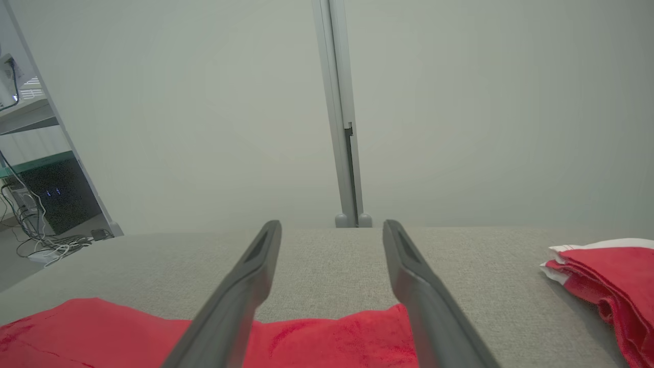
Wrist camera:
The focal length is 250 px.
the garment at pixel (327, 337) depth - 0.186m
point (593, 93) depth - 0.493m
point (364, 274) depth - 0.295m
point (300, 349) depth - 0.186m
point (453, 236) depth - 0.362m
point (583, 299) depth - 0.223m
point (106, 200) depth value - 0.980m
